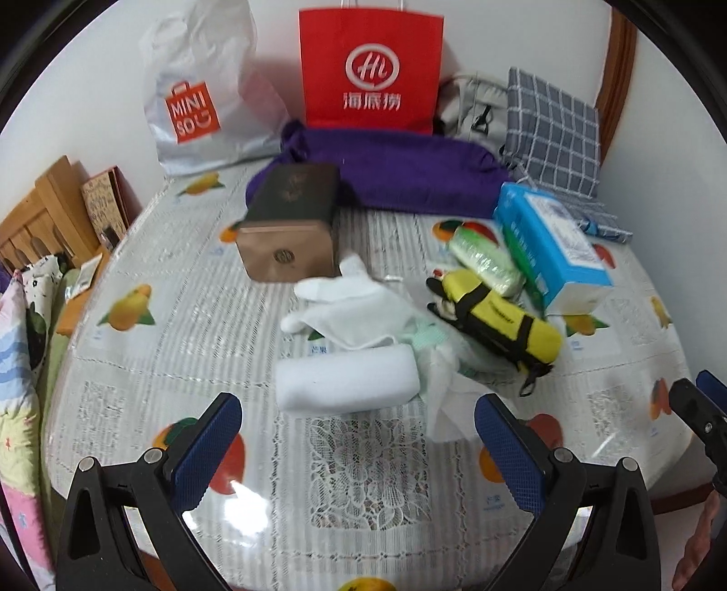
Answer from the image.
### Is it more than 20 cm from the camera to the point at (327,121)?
Yep

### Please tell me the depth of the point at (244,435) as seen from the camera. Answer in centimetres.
17.2 cm

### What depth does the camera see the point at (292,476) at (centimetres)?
15.9 cm

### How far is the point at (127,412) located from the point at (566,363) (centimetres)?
39.7 cm

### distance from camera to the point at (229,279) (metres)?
0.253 m

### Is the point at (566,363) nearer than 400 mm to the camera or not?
Yep

